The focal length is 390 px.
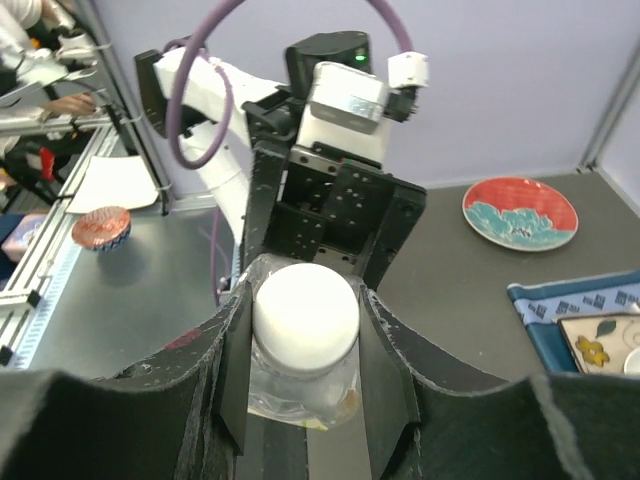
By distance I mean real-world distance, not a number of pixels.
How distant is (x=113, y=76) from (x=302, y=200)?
61.3 cm

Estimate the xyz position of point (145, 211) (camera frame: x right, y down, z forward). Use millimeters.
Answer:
(-407, -74, 910)

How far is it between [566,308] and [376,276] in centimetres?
55.5

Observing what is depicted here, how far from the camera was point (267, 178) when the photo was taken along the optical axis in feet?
0.824

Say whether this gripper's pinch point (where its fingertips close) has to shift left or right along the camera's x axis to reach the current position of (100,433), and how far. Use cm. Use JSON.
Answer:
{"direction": "left", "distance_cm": 1.9}

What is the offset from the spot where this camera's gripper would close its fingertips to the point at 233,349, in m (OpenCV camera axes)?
(-0.016, 0.004, -0.060)

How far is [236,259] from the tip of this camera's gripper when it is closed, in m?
0.663

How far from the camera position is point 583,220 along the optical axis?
0.795m

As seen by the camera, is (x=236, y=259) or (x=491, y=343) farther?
(x=236, y=259)

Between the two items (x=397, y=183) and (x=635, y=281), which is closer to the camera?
(x=397, y=183)

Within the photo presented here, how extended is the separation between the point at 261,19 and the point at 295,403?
0.681 metres

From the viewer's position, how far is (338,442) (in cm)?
54.9

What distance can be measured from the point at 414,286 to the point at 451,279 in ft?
0.231

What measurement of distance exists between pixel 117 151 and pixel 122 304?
546 mm

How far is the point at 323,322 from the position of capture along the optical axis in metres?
0.136

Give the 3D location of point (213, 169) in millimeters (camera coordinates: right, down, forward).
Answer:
(-153, -106, 564)

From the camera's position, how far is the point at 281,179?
0.833ft

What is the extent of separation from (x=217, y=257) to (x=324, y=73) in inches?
24.93

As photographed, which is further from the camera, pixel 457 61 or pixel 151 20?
pixel 457 61

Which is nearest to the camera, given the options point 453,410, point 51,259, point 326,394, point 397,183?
point 453,410

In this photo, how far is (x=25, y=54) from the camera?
645 millimetres

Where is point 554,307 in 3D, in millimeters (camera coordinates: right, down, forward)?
(400, 109, 662)

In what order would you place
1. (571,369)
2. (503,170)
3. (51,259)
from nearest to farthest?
(571,369) → (51,259) → (503,170)

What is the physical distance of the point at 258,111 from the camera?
1.212 feet

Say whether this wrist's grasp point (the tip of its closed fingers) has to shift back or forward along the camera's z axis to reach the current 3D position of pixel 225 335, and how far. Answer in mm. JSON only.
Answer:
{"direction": "back", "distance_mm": 51}

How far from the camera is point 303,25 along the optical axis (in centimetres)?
68.7

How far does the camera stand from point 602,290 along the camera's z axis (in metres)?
0.678
